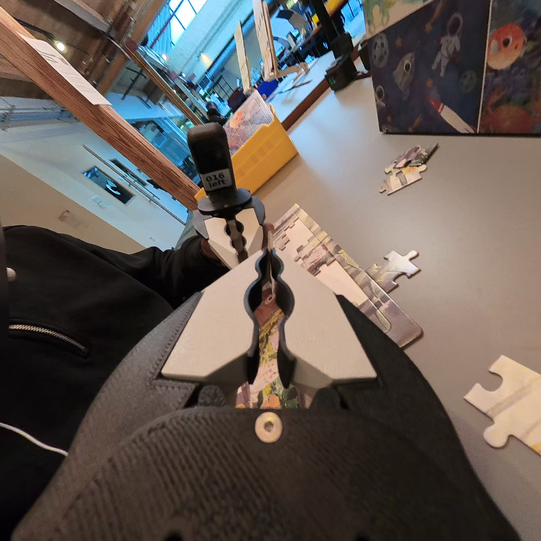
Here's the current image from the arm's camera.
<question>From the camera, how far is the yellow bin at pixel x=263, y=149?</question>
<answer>About 53.6 cm</answer>
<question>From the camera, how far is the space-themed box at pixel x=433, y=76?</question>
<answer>About 22.9 cm</answer>
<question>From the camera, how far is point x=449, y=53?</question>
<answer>About 20.6 cm</answer>
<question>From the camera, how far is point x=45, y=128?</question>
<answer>About 398.0 cm</answer>
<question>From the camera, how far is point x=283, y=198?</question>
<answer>About 45.4 cm</answer>
